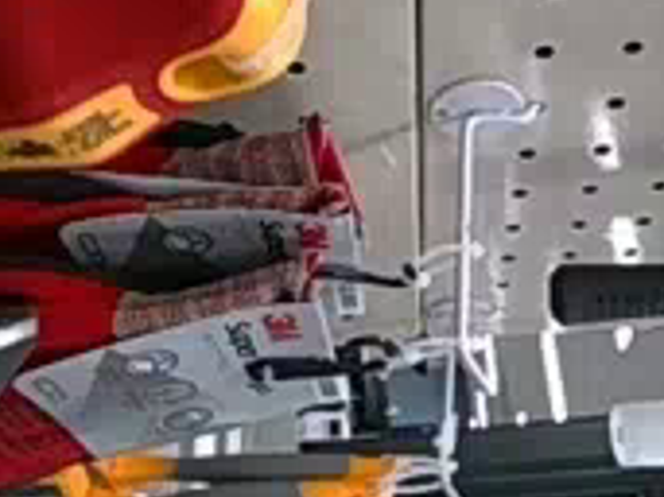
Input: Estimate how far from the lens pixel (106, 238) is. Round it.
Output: About 25 centimetres.
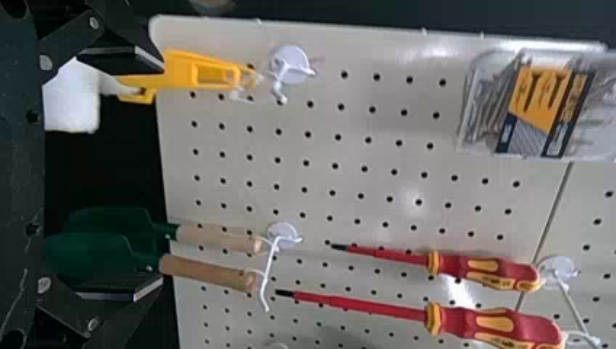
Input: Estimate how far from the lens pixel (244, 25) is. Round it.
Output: About 28 centimetres.
